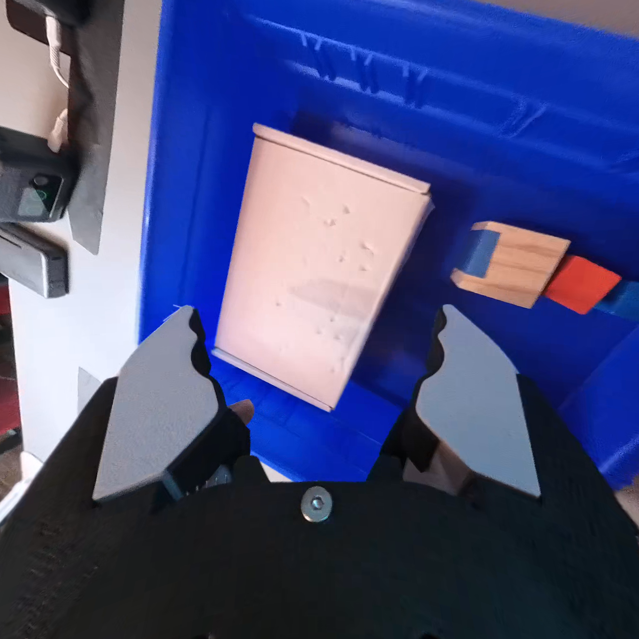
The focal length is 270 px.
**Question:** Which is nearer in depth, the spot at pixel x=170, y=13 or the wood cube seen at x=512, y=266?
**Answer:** The nearer one is the spot at pixel x=170, y=13.

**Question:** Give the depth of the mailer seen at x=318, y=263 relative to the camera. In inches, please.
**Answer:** Its depth is about 6.5 in.

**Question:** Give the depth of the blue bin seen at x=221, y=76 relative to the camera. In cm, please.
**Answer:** Approximately 13.2 cm.

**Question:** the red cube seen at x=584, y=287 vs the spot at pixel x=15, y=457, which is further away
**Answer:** The spot at pixel x=15, y=457 is farther.

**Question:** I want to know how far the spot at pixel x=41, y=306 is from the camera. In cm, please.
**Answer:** About 36.1 cm.

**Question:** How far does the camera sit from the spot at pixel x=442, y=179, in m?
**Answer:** Estimated at 0.176 m.

